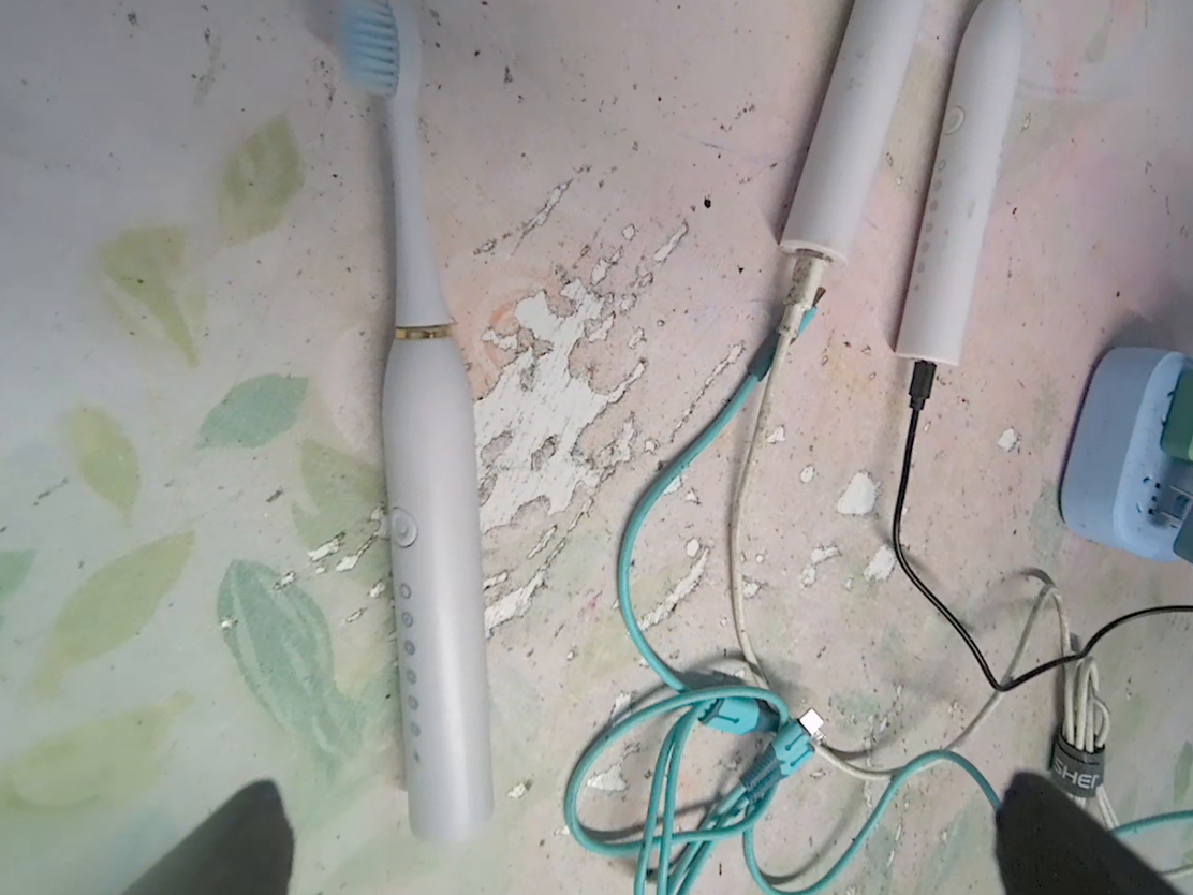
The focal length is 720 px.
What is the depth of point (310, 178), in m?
0.182
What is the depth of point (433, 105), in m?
0.195
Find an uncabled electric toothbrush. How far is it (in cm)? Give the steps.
Pixel: (432, 583)
Opposite edges: (381, 408), (472, 399)
Apparent size = √((472 - 381)² + (408 - 399)²) = 91 px
Real size ≈ 2.3 cm
Distance from the camera = focal length × real size / apparent size = 720 × 2.3 / 91 = 18.2 cm
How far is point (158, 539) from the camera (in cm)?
17.6
